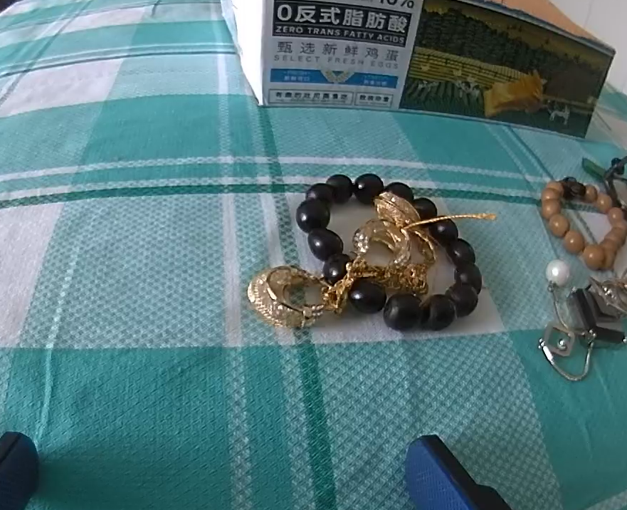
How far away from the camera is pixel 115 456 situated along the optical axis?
0.315ft

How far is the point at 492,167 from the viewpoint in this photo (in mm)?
235

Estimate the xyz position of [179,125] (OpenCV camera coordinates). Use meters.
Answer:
(-0.066, -0.068, 0.213)

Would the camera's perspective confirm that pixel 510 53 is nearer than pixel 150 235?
No

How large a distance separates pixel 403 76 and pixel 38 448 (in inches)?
9.96

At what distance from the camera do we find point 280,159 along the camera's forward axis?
0.661 ft

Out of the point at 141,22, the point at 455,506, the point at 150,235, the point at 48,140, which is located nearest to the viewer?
the point at 455,506

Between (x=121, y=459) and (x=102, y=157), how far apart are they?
0.470ft

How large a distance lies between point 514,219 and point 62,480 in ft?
0.697

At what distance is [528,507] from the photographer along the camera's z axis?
0.342ft

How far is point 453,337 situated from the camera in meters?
0.144

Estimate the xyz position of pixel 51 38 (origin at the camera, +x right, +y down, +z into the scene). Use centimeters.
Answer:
(-22.4, -21.0, 31.7)

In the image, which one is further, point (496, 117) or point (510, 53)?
point (496, 117)

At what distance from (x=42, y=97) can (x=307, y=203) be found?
0.648 ft

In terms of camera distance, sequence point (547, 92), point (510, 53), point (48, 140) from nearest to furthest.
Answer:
point (48, 140) → point (510, 53) → point (547, 92)

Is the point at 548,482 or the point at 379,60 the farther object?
the point at 379,60

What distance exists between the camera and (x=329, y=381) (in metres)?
0.123

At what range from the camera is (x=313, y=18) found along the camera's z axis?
20.6cm

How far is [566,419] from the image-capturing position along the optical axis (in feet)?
0.421

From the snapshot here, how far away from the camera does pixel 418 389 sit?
0.126 meters

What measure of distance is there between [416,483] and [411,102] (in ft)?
0.724

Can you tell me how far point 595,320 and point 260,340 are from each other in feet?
0.441

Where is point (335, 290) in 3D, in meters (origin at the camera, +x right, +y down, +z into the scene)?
(0.007, 0.011, 0.140)
